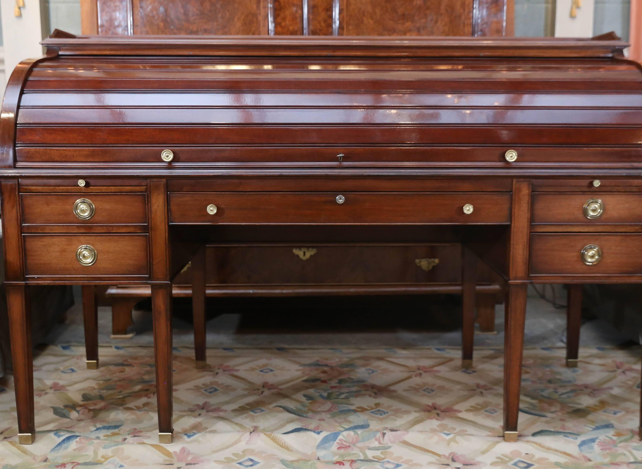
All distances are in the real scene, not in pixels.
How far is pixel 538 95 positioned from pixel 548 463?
1011 mm

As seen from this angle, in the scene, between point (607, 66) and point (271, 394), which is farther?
point (271, 394)

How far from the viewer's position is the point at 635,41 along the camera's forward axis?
10.1 ft

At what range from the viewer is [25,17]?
3054 millimetres

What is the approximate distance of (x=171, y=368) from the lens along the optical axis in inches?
68.4

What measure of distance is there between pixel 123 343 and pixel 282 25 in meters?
1.53

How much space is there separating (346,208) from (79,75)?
2.70ft

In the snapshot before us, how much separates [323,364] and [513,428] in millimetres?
850

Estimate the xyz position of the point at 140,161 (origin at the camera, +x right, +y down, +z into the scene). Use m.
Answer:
(-0.49, -0.20, 1.64)

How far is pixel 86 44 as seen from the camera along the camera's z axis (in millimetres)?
1797

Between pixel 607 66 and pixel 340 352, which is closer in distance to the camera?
pixel 607 66

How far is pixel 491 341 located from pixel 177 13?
1.94m

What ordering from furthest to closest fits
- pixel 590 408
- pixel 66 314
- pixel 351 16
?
1. pixel 66 314
2. pixel 351 16
3. pixel 590 408

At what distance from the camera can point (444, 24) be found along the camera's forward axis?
252cm

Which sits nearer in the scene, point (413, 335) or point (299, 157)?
point (299, 157)

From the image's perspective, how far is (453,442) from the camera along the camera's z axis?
175 cm

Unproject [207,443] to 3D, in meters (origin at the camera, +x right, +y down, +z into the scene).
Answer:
(-0.33, 0.61, 1.76)

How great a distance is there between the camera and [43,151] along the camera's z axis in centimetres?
163

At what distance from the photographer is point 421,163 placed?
1655 millimetres

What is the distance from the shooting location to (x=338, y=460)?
1654 mm

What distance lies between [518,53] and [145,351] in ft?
6.08

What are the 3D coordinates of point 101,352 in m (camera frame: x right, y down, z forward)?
(-0.94, 0.50, 2.55)

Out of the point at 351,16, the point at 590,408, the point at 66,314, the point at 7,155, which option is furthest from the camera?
the point at 66,314
